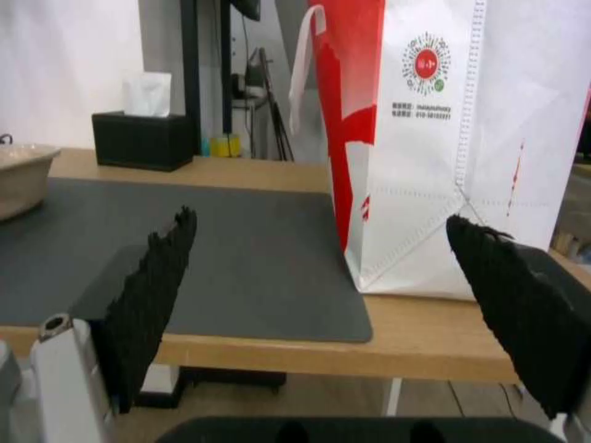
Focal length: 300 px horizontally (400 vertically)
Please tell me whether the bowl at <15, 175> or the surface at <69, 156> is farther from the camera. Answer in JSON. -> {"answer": "surface at <69, 156>"}
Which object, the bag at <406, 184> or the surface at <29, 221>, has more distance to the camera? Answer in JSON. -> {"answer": "surface at <29, 221>"}
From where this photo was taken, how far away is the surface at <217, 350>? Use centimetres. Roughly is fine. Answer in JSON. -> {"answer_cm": 30}
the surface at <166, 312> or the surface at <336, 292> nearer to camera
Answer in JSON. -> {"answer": "surface at <166, 312>"}
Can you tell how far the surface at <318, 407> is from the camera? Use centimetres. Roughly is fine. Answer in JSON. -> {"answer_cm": 120}
